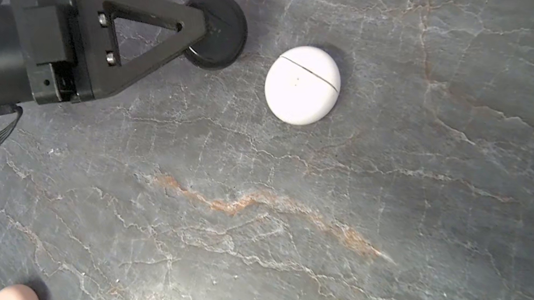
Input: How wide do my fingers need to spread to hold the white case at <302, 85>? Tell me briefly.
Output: A gripper closing on the white case at <302, 85> needs an opening of about 5.0 centimetres.
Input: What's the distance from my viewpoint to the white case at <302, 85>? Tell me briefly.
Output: The white case at <302, 85> sits 23.3 centimetres from the camera.
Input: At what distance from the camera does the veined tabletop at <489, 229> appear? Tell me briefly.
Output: From where the picture was taken, the veined tabletop at <489, 229> is about 19.6 centimetres away.
